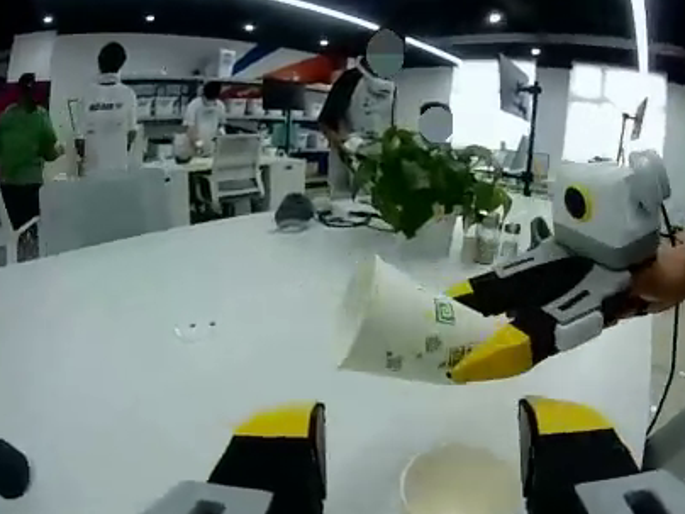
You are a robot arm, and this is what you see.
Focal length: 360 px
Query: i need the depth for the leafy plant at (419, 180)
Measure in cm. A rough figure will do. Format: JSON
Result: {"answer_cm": 75}
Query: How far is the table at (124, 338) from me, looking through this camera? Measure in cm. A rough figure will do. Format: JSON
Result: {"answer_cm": 48}
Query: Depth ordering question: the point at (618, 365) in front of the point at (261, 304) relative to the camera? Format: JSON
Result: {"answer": true}
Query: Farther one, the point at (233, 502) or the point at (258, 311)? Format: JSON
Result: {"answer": "point at (258, 311)"}
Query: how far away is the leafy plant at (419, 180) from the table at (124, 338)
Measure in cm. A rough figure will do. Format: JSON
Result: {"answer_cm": 66}
